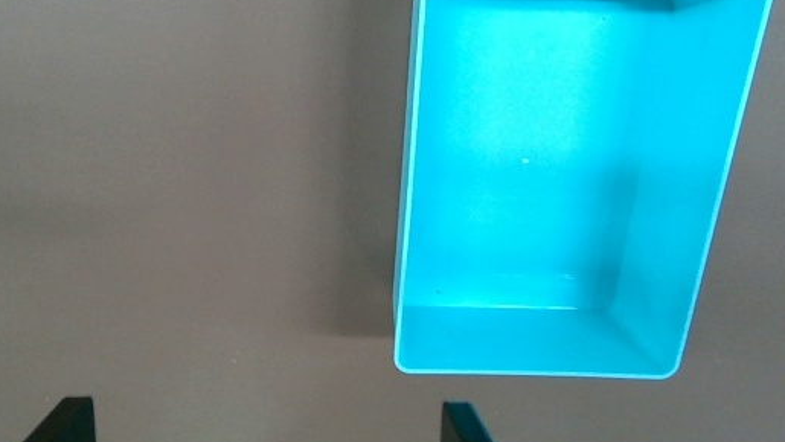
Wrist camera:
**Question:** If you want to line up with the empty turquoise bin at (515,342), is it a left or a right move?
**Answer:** right

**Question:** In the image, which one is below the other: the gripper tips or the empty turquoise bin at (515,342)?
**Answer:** the gripper tips

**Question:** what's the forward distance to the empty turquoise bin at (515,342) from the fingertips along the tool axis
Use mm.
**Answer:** approx. 353 millimeters

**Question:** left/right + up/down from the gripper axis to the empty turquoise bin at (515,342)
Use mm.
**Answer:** right 196 millimeters / down 111 millimeters

